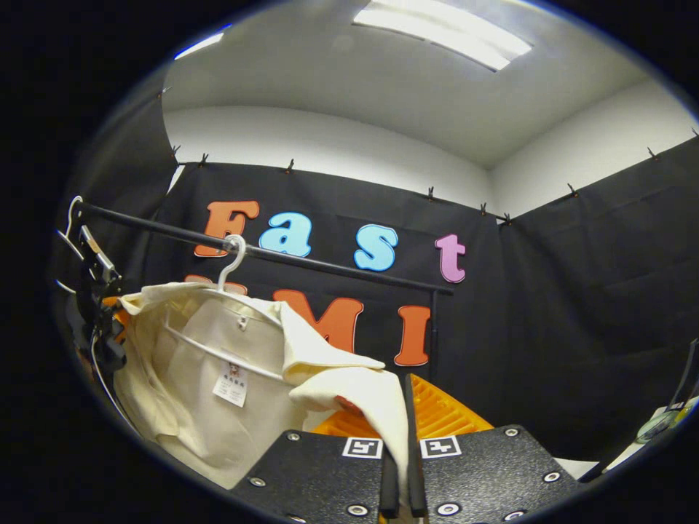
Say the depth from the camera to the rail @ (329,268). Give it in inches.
That's 15.9 in.
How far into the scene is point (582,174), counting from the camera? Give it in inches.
The depth is 38.0 in.
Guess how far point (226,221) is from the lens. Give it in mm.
1000 mm.
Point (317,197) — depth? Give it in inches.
Point (317,197) sits about 45.3 in away.
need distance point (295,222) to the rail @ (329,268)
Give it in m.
The distance is about 0.748 m.
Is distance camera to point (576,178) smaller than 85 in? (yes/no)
Yes
